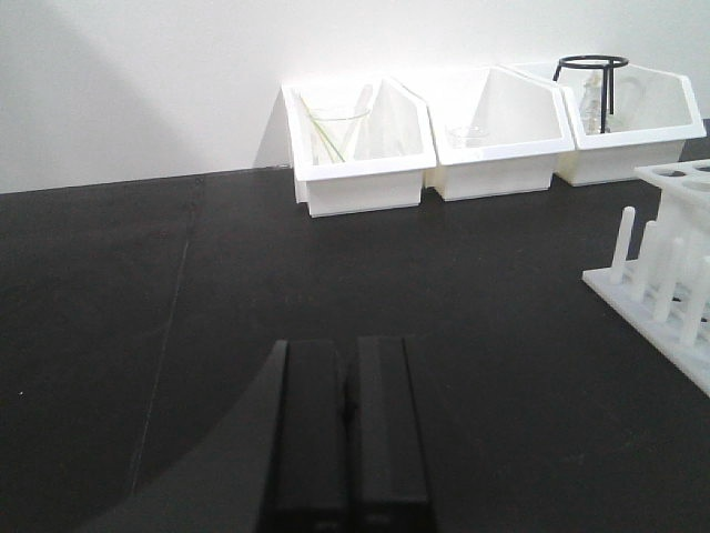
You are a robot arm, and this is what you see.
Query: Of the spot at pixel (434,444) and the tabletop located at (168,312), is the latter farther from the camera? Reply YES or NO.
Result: YES
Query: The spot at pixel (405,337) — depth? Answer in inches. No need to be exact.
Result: 17 inches
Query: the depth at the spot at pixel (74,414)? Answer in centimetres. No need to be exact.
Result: 37 centimetres
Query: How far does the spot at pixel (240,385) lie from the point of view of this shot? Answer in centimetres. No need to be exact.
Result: 38 centimetres
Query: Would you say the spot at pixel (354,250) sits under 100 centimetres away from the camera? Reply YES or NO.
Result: YES
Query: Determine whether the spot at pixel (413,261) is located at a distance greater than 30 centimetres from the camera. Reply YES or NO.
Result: YES
